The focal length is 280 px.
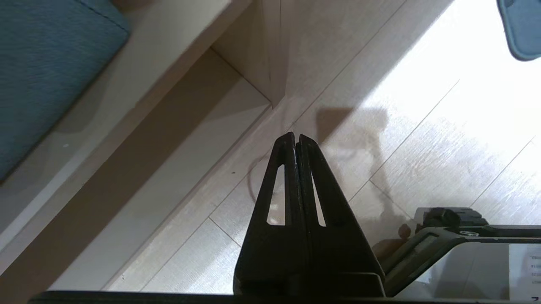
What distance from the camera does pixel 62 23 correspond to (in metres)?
0.116

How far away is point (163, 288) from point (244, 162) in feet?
1.065

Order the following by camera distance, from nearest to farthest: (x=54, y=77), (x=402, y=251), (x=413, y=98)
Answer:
(x=54, y=77), (x=402, y=251), (x=413, y=98)

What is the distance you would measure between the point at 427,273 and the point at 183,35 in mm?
370

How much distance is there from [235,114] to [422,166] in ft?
1.337

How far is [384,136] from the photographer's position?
581 mm

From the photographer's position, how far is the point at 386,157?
1.903 feet

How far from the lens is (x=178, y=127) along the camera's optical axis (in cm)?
50.9

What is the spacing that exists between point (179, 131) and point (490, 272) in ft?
1.670

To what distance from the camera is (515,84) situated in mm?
578

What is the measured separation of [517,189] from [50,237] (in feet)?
3.152

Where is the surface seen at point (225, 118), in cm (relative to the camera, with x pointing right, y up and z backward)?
(-8.6, 6.6, -50.8)

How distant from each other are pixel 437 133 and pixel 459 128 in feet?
0.158

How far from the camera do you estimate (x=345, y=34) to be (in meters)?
0.583

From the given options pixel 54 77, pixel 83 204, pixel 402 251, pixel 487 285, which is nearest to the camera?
pixel 54 77

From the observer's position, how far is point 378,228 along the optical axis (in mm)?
578

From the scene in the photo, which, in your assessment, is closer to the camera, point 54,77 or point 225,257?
point 54,77

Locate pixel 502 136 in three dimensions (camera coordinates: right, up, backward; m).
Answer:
(0.492, 0.038, -0.577)

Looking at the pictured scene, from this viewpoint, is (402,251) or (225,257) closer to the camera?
(402,251)

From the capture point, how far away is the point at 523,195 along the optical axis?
0.574m

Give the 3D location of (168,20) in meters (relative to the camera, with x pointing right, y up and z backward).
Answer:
(-0.060, 0.078, -0.158)

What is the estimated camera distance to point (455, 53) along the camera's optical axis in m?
0.580

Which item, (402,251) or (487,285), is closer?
(487,285)
